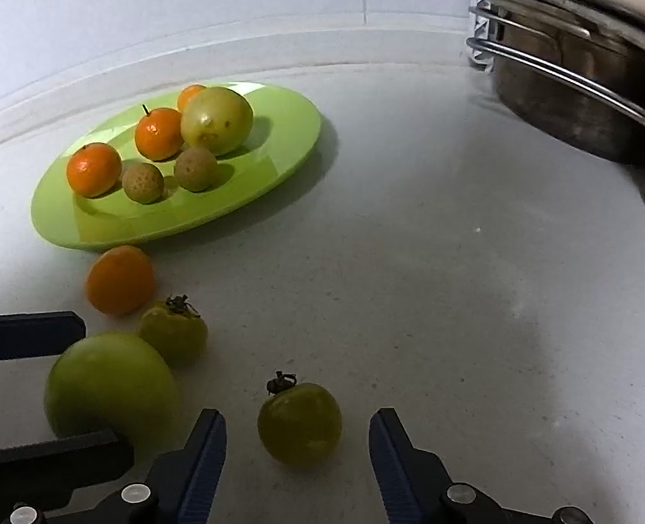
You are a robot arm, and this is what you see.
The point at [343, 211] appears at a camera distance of 22.4 centimetres.
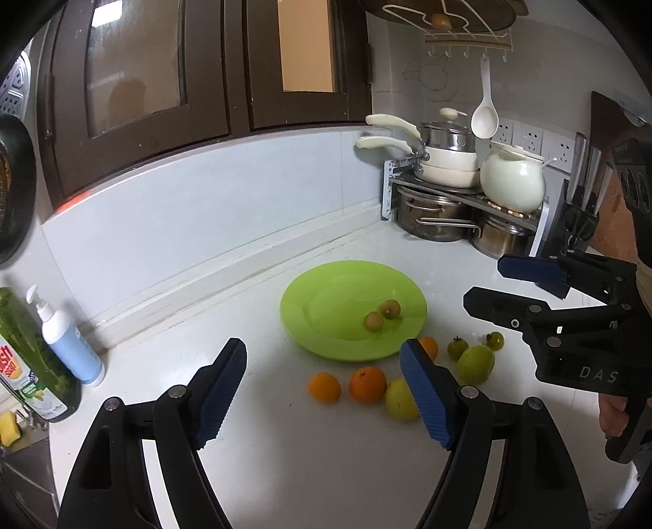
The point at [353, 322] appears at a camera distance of 35.9 centimetres.
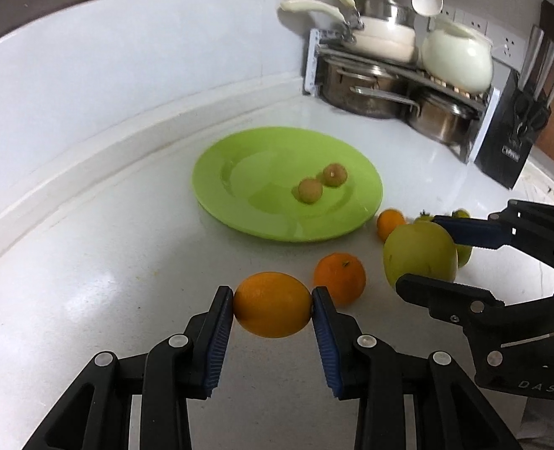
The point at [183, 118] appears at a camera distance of 36.0 centimetres.
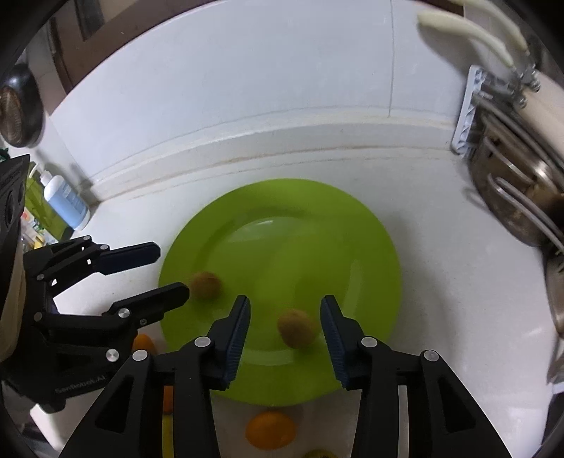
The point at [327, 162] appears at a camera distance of 28.2 centimetres.
